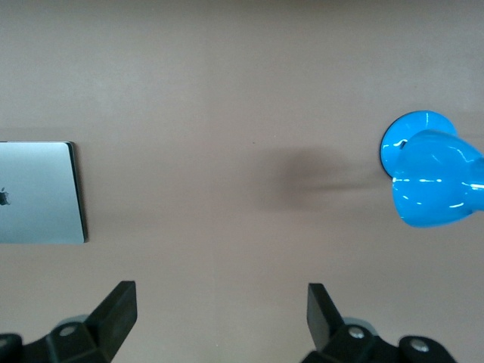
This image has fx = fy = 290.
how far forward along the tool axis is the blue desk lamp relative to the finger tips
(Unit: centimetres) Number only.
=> 16.4
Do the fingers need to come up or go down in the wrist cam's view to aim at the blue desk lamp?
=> up
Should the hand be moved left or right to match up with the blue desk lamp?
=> right
